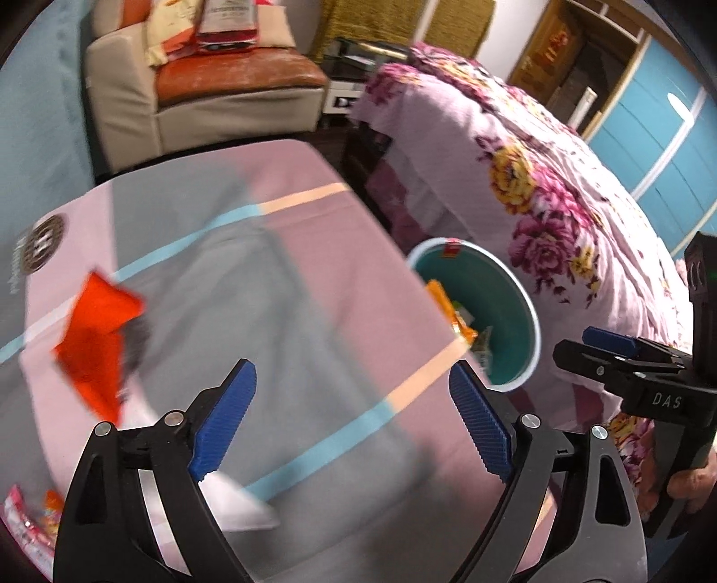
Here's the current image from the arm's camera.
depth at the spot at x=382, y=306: 22.9cm.
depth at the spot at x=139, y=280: 18.1cm.
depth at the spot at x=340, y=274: 23.5cm.
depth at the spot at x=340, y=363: 19.6cm.
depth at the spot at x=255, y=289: 20.7cm.
